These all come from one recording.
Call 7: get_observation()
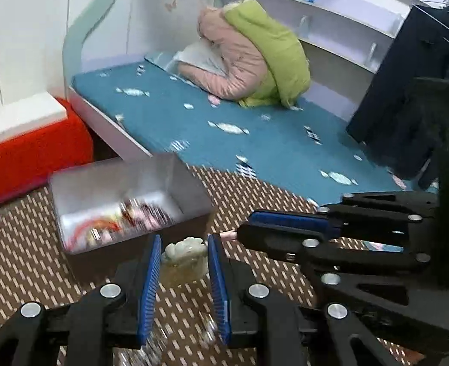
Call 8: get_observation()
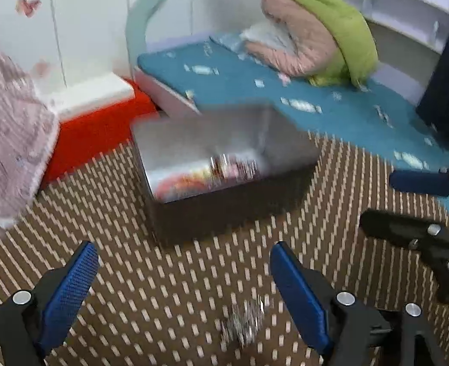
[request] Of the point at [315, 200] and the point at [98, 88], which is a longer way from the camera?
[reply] the point at [98, 88]
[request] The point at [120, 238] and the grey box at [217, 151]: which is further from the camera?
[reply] the grey box at [217, 151]
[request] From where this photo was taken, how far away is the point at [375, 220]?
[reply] 133mm
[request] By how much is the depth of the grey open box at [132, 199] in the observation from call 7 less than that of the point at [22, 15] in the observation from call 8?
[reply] 441mm
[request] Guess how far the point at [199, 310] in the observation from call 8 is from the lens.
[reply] 175mm
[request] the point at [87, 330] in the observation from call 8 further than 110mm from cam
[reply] yes
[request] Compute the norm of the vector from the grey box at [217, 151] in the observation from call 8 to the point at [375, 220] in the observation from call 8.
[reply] 184mm
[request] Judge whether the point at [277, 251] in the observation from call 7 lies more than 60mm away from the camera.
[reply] yes
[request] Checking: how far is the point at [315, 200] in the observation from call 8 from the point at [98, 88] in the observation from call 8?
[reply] 1167mm
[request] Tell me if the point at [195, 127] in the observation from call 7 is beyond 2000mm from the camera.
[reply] no
